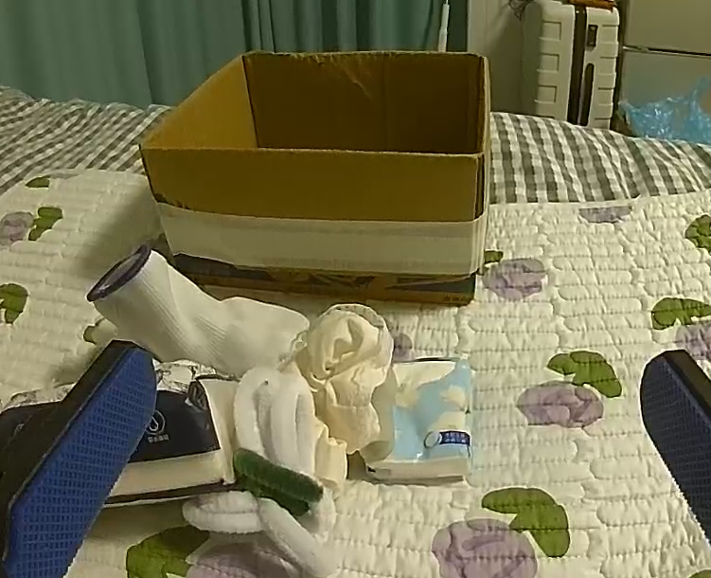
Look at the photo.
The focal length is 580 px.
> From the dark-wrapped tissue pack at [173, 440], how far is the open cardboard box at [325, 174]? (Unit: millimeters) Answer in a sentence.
They're about 179 millimetres apart.
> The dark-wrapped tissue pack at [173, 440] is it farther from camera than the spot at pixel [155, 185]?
no
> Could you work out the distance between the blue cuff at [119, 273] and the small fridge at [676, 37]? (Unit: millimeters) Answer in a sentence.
It comes to 1852 millimetres.
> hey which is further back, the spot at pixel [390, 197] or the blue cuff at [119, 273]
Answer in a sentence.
The spot at pixel [390, 197] lies farther out.
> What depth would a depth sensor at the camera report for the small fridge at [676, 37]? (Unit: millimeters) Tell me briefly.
Depth: 1529 millimetres.
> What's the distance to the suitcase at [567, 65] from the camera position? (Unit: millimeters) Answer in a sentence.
I'd say 1644 millimetres.
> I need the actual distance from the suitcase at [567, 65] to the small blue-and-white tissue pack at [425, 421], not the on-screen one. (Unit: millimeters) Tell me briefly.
Roughly 1666 millimetres.
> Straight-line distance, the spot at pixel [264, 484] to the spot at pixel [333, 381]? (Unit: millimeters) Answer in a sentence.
They're about 62 millimetres apart.
